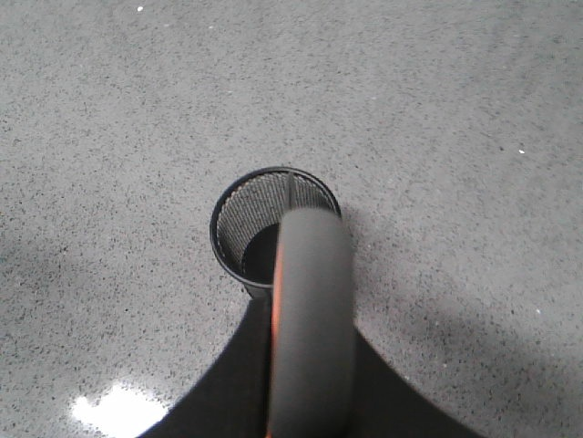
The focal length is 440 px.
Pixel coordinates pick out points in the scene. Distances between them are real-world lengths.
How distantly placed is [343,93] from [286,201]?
0.163 m

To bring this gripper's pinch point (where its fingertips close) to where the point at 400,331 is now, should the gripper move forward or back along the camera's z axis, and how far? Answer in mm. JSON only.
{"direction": "forward", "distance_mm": 239}

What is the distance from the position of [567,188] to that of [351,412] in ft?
1.332

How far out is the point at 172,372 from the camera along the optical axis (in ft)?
1.171

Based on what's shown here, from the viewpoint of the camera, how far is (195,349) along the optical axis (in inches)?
14.30

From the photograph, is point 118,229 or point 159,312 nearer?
point 159,312

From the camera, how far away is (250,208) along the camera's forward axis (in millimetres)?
347

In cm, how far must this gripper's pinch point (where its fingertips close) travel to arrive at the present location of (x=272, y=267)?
26.2

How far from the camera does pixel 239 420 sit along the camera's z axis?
0.064 meters

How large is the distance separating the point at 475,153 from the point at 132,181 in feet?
1.072

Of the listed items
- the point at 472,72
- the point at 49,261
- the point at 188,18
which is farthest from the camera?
the point at 188,18

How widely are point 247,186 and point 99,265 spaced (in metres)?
0.174

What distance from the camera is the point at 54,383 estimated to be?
36.1cm

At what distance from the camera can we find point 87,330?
14.83 inches

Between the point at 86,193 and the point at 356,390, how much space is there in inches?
16.52

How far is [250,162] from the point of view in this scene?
0.432 m

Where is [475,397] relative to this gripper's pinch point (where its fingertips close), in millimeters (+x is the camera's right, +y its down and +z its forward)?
(133, 107, 215)

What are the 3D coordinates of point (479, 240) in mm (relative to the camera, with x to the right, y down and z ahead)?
(157, 26, 383)

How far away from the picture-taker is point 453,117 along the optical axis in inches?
17.15

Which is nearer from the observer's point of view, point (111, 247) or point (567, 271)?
point (567, 271)

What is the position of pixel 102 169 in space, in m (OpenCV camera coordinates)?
(-0.190, -0.040, 0.443)

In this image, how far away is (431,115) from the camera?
0.439m

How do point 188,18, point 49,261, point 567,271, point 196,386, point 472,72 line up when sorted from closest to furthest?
point 196,386 < point 567,271 < point 49,261 < point 472,72 < point 188,18

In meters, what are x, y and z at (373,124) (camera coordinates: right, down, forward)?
(0.078, -0.084, 0.441)

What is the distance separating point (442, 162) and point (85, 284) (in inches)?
13.38

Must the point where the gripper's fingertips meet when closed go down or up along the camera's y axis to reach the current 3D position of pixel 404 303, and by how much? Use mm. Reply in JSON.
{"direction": "down", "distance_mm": 45}

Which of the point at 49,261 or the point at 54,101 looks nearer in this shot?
the point at 49,261
